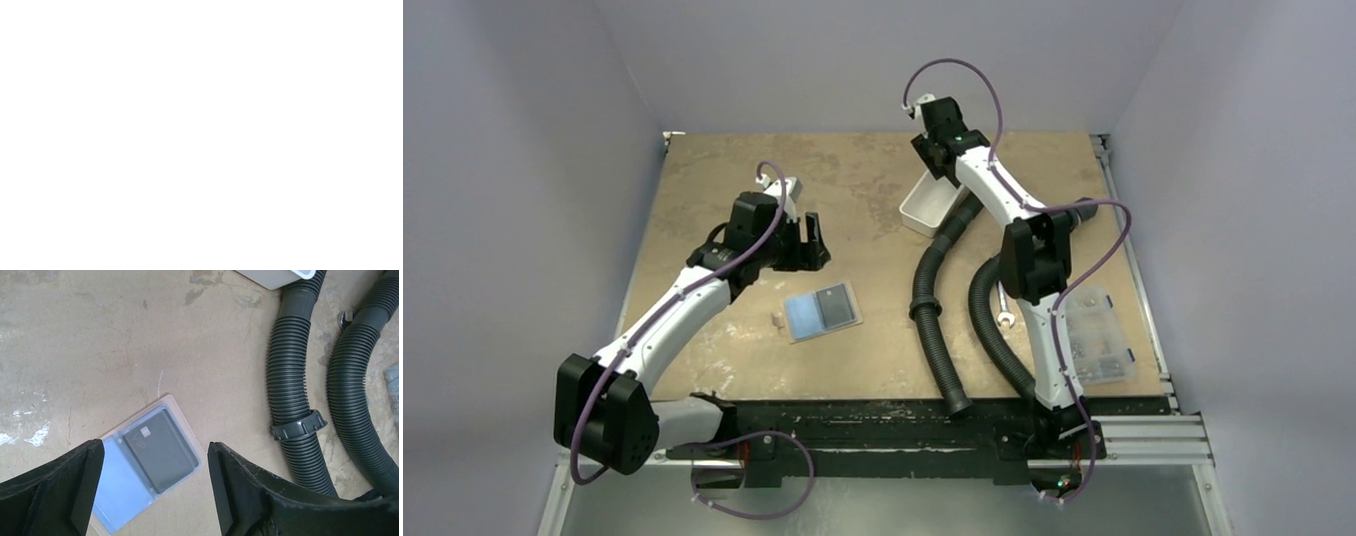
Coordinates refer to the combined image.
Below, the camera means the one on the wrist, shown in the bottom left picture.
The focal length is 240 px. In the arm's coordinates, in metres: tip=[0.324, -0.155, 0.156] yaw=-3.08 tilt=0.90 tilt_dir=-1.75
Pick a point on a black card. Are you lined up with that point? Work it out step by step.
Black card: at (159, 450)
Going straight down, the gripper lands at: (125, 429)
Offset right in the image ≈ 0.042 m
Offset up in the image ≈ -0.025 m
Image right, in the arm's axes = (cos(yaw), sin(yaw)) = (cos(-3.08), sin(-3.08)) = (-0.998, -0.062)
Image up, in the arm's axes = (-sin(yaw), cos(yaw)) = (0.062, -0.998)
Move = offset right · image right + offset up · image up = 0.042 · (-0.998, -0.062) + (-0.025) · (0.062, -0.998) = (-0.043, 0.022) m
Goal = tip + move = (0.324, -0.155) + (-0.043, 0.022) = (0.281, -0.133) m
Distance to move = √((-0.043)² + 0.022²) = 0.048 m
Lined up (within 0.02 m)? 0.048 ≥ 0.02, so no
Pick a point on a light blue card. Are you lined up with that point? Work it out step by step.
Light blue card: at (119, 495)
Going straight down, the gripper lands at: (125, 429)
Offset right in the image ≈ -0.005 m
Offset up in the image ≈ -0.078 m
Image right, in the arm's axes = (cos(yaw), sin(yaw)) = (cos(-3.08), sin(-3.08)) = (-0.998, -0.062)
Image up, in the arm's axes = (-sin(yaw), cos(yaw)) = (0.062, -0.998)
Move = offset right · image right + offset up · image up = -0.005 · (-0.998, -0.062) + (-0.078) · (0.062, -0.998) = (0.000, 0.078) m
Goal = tip + move = (0.324, -0.155) + (0.000, 0.078) = (0.324, -0.077) m
Distance to move = √(0.000² + 0.078²) = 0.078 m
Lined up (within 0.02 m)? 0.078 ≥ 0.02, so no
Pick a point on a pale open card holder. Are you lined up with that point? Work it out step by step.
Pale open card holder: at (179, 423)
Going straight down, the gripper lands at: (125, 429)
Offset right in the image ≈ 0.068 m
Offset up in the image ≈ 0.007 m
Image right, in the arm's axes = (cos(yaw), sin(yaw)) = (cos(-3.08), sin(-3.08)) = (-0.998, -0.062)
Image up, in the arm's axes = (-sin(yaw), cos(yaw)) = (0.062, -0.998)
Move = offset right · image right + offset up · image up = 0.068 · (-0.998, -0.062) + 0.007 · (0.062, -0.998) = (-0.067, -0.011) m
Goal = tip + move = (0.324, -0.155) + (-0.067, -0.011) = (0.257, -0.166) m
Distance to move = √((-0.067)² + (-0.011)²) = 0.068 m
Lined up (within 0.02 m)? 0.068 ≥ 0.02, so no
